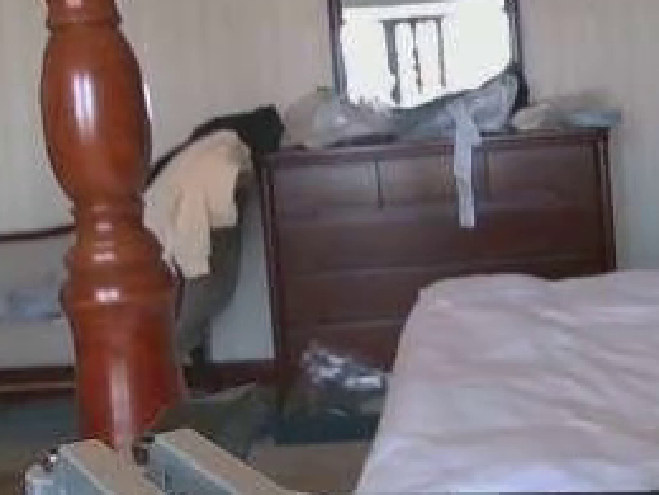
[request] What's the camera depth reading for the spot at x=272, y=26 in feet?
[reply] 12.5
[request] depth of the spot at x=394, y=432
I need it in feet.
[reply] 3.4
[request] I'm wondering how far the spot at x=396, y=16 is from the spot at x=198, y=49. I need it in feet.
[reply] 2.5
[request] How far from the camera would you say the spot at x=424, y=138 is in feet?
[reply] 10.9
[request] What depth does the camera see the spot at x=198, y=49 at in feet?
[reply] 12.7
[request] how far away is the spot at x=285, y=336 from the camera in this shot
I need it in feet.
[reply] 11.3
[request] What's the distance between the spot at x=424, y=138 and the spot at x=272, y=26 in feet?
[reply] 2.8
